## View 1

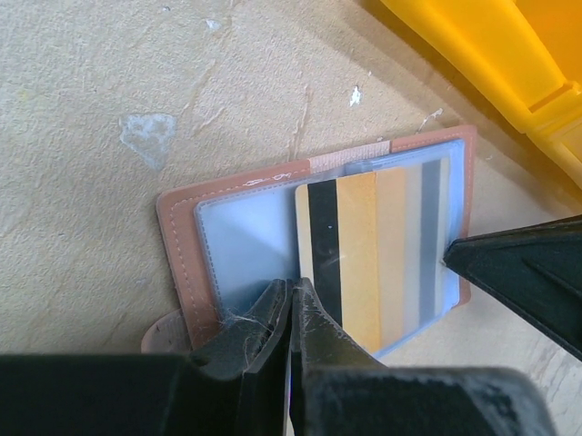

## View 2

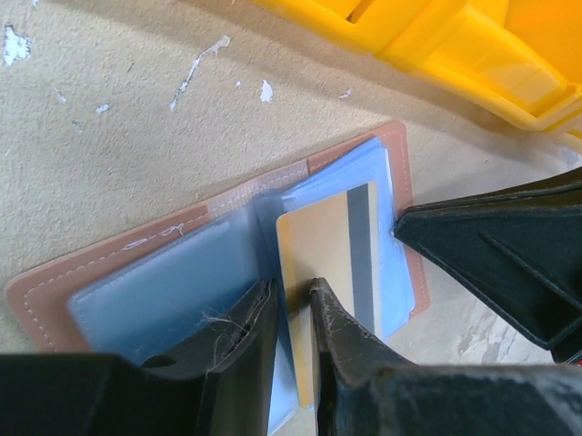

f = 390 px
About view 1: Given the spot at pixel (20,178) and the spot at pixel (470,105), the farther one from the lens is the spot at pixel (470,105).
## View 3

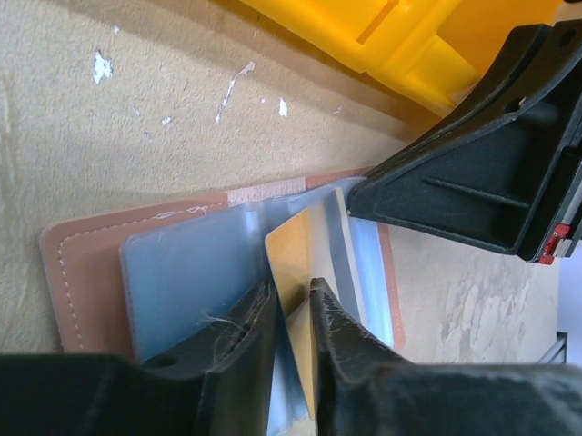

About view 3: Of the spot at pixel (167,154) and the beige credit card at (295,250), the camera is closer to the spot at pixel (167,154).
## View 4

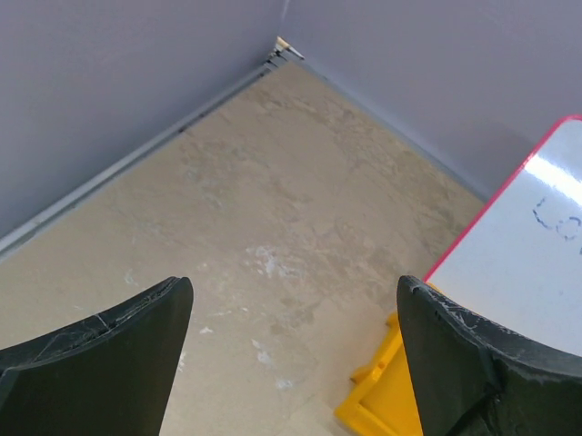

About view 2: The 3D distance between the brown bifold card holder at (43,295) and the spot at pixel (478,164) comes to 8.5in.
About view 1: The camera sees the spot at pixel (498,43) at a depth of 5.8in.
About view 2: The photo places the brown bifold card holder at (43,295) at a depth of 4.5in.
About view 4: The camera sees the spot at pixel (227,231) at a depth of 20.3in.
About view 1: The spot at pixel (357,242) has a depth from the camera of 6.5in.
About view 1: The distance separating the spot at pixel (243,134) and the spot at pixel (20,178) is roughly 2.6in.
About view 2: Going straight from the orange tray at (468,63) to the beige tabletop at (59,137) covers 5.3in.
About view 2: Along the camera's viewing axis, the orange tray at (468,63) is 5.5in out.
